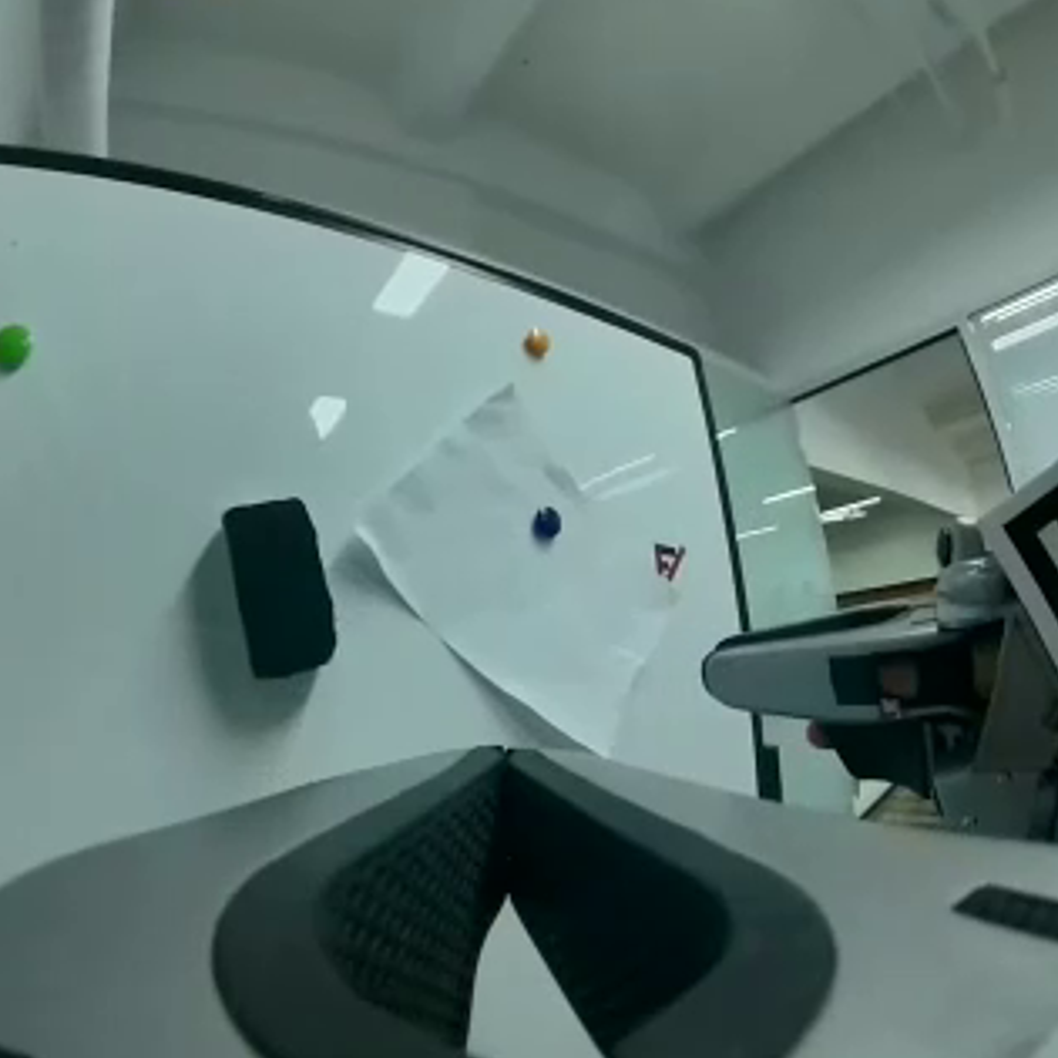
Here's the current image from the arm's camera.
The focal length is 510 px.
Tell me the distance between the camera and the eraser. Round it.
I'd say 12 inches.
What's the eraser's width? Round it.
roughly 2 inches
